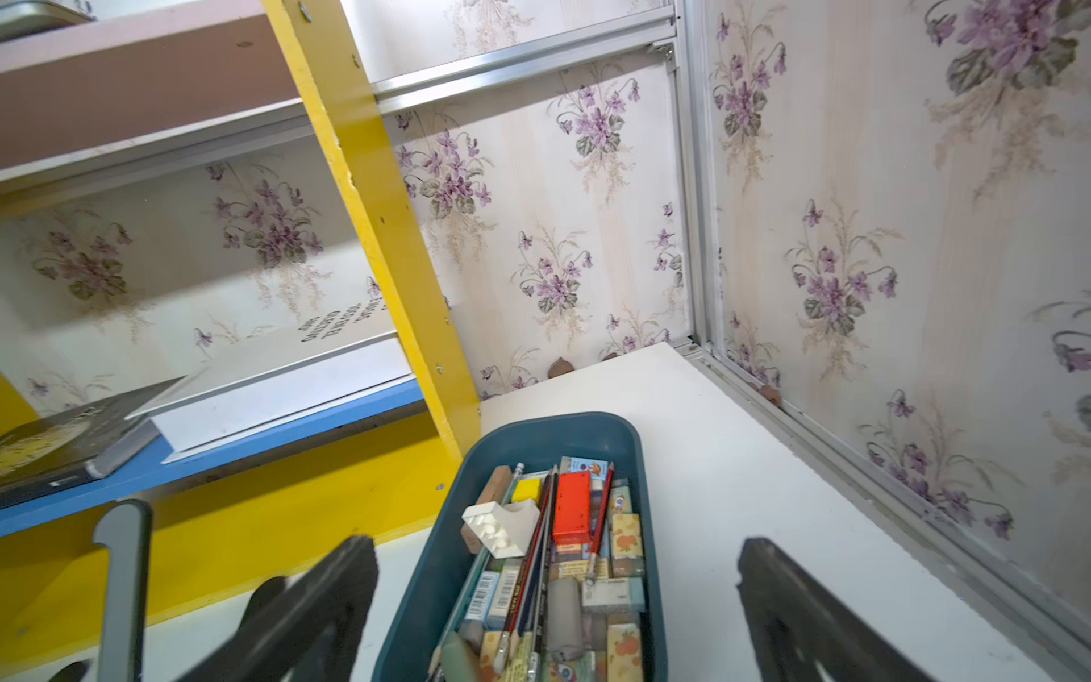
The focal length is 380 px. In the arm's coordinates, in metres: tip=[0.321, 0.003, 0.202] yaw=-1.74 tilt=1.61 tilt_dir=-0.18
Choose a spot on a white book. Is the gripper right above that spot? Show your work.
White book: at (282, 373)
Spot straight below the gripper: below the image
Gap right in the image ≈ -0.235 m
Gap up in the image ≈ 0.210 m
Image right, in the arm's axes = (cos(yaw), sin(yaw)) = (cos(-1.74), sin(-1.74)) = (-0.168, -0.986)
Image up, in the arm's axes = (-sin(yaw), cos(yaw)) = (0.986, -0.168)
Move = gap right * image right + gap up * image up = -0.235 * (-0.168, -0.986) + 0.210 * (0.986, -0.168) = (0.247, 0.196) m
Target = tip + move = (0.321, 0.003) + (0.247, 0.196) = (0.568, 0.199) m
Distance to move = sqrt(0.247^2 + 0.196^2) = 0.315 m
Lined up (within 0.02 m)? 0.315 >= 0.02, so no
